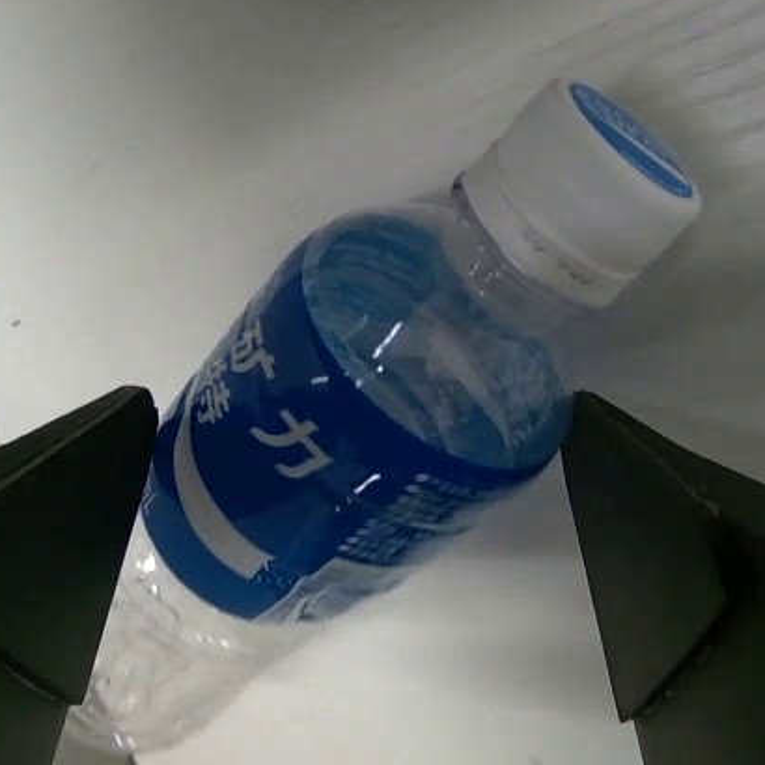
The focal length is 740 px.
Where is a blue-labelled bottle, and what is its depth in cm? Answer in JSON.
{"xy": [379, 400], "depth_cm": 10.7}
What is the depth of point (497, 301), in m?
0.12
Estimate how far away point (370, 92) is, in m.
0.16
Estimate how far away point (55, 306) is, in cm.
25.1
